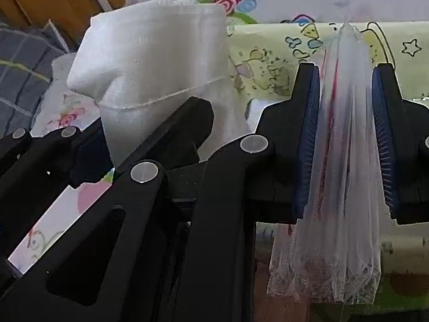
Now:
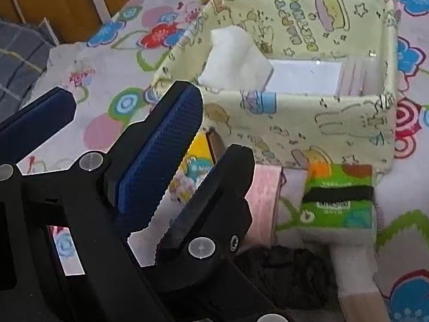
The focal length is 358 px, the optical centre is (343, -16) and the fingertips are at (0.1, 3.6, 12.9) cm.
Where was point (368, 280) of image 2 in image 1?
out of view
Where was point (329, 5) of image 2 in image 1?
[365, 41]
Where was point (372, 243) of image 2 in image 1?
out of view
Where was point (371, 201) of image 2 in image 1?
out of view
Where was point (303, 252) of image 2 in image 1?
out of view
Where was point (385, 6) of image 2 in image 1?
out of view
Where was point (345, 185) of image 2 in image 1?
[394, 311]
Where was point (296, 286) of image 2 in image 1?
out of view
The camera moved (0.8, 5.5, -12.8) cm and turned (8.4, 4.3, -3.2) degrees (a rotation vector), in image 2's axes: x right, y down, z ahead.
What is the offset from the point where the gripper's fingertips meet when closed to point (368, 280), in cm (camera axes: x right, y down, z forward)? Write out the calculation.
In image 1: out of view, so can't triangulate
Depth by eye ~ 18.0 cm
Right of the camera ~ 1.7 cm
Down from the camera ~ 20.0 cm
From the fingertips = (right, down, depth) - fingertips = (1.7, 20.0, 18.0) - (0.1, 3.6, 12.9) = (1.6, 16.4, 5.1) cm
Would the fingertips close on that exact spot? no
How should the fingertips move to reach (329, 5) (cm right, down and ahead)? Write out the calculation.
In image 1: (365, 41)
Lens distortion: small
With the camera's turn undone = (365, 41) rotated by (-8.4, -4.3, 3.2) degrees = (334, 97)
Shift in y = 97 - 5 = 92 px
Pixels from centre = 97 - (-16) = 113 px
Depth = (focal length * move down - pixels from centre * move ahead) / shift = (358 * 5.5 - 113 * (-12.8)) / 92 = (1969 - (-1446.4)) / 92 = 3415.4 / 92 = 37.1 cm
Right of the camera = (x - centre x) * depth / focal length = (329 - 343) * 37.1 / 358 = -1.5 cm
Down from the camera = (y - centre y) * depth / focal length = (5 - (-16)) * 37.1 / 358 = 2.2 cm
From the fingertips = (right, down, depth) - fingertips = (-1.5, 2.2, 37.1) - (0.1, 3.6, 12.9) = (-1.6, -1.4, 24.2) cm
Would the fingertips close on that exact spot? no
